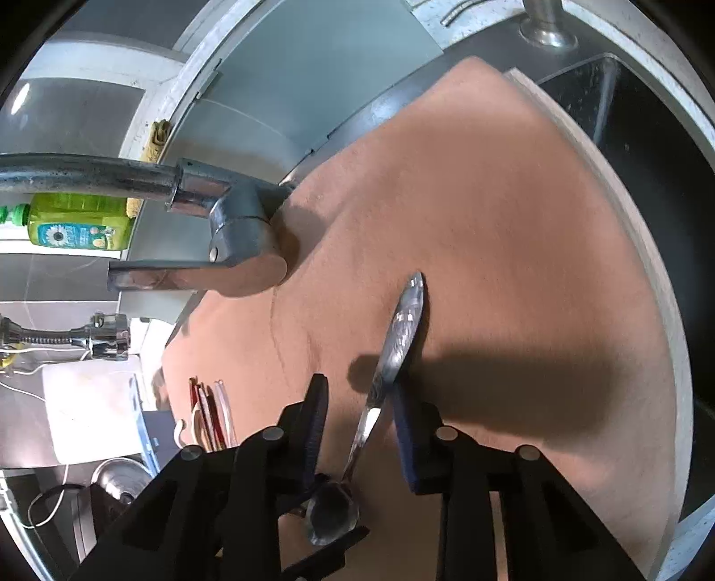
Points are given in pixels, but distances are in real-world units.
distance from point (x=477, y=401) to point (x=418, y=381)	2.7cm.
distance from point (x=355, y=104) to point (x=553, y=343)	20.1cm.
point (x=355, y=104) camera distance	16.6cm.
